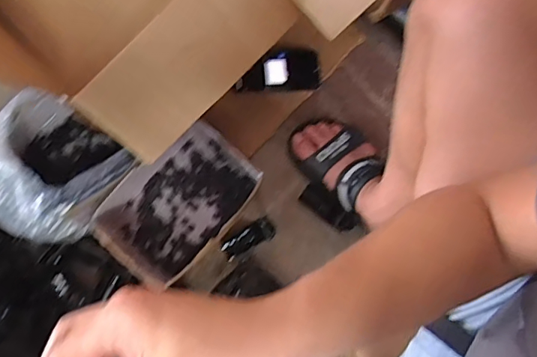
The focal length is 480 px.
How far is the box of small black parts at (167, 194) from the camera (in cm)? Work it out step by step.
Opposite edges: (233, 147), (122, 265)
Actual span ≈ 23.8 cm
Apparent span = √((233 - 122)² + (265 - 147)²) = 162 px
Depth = focal length × actual span / apparent span = 480 × 23.8 / 162 = 70.5 cm
